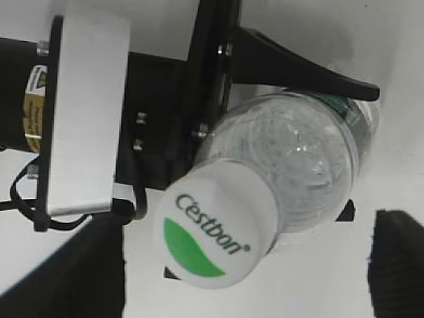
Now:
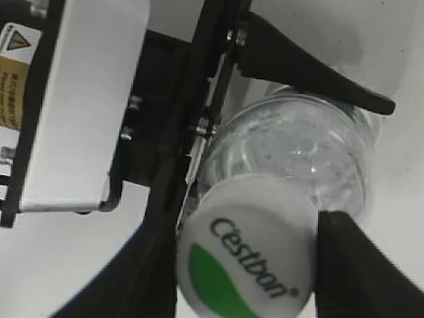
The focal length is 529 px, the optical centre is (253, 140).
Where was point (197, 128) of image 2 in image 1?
[199, 133]
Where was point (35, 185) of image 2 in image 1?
[55, 192]
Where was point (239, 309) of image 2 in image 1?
[207, 267]
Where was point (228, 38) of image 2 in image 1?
[219, 52]
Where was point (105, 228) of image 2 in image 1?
[146, 238]
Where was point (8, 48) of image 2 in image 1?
[37, 86]
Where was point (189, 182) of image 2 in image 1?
hidden
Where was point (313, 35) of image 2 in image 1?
[306, 40]
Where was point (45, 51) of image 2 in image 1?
[51, 82]
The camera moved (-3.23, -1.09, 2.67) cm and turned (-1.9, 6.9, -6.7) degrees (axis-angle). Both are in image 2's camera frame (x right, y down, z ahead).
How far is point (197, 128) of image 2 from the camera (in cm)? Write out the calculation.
In image 1: (199, 133)
Lens distortion: small
Without the rotation = (199, 133) rotated by (1.9, -6.9, 6.7) degrees = (136, 105)
Parallax in x = 136 - 197 = -61 px
Pixels from centre = 136 - 253 = -117 px
Depth = (focal length * move right - pixels from centre * move ahead) / parallax = (529 * (-3.23) - (-117) * 2.67) / (-61) = (-1708.67 - (-312.39)) / (-61) = -1396.28 / (-61) = 22.9 cm
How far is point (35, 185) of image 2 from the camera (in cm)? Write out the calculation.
In image 1: (55, 192)
Lens distortion: small
Without the rotation = (55, 192) rotated by (1.9, -6.9, 6.7) degrees = (-25, 148)
Parallax in x = -25 - 35 = -60 px
Pixels from centre = -25 - 253 = -278 px
Depth = (focal length * move right - pixels from centre * move ahead) / parallax = (529 * (-3.23) - (-278) * 2.67) / (-60) = (-1708.67 - (-742.26)) / (-60) = -966.41 / (-60) = 16.1 cm
